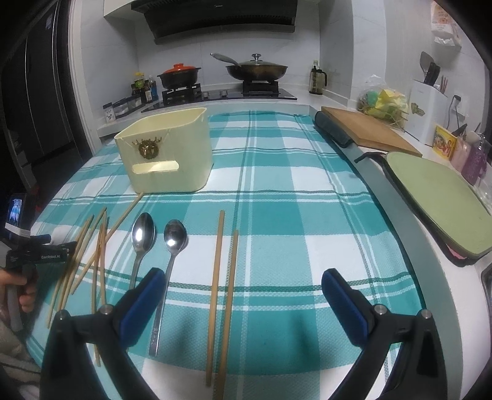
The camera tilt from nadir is 50°.
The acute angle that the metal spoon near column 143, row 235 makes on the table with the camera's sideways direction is 80°.
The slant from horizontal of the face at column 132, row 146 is 90°.
